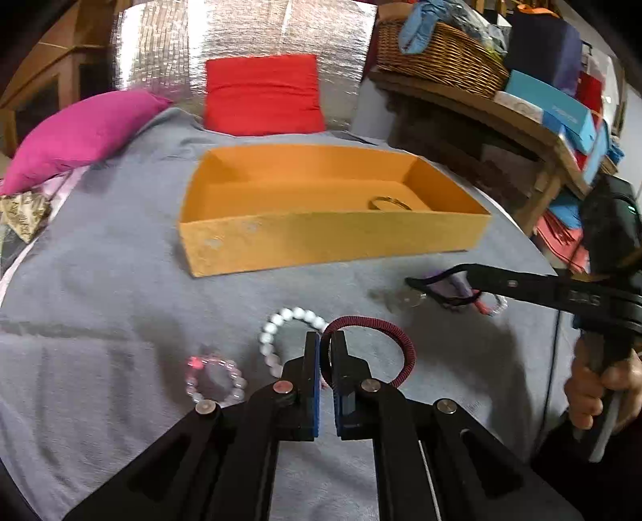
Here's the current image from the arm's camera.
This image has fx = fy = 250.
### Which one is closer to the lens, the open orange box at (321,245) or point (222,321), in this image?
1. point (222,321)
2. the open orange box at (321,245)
1

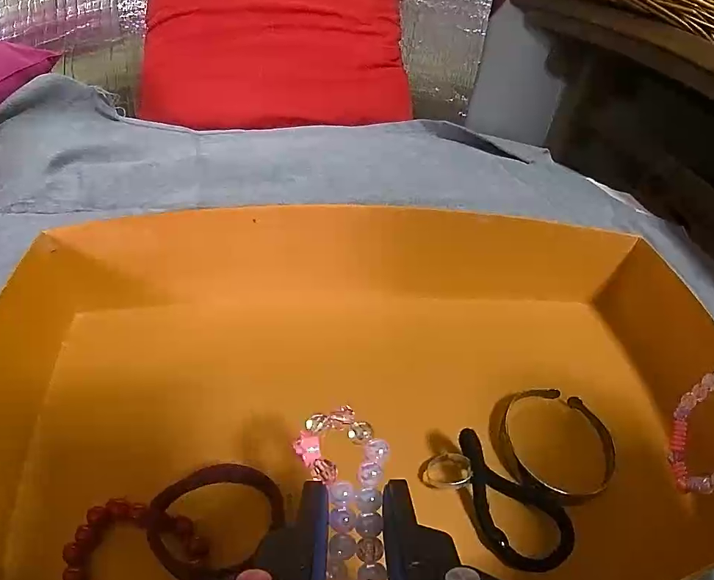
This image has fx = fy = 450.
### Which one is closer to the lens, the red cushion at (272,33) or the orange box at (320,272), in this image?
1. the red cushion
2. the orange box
2

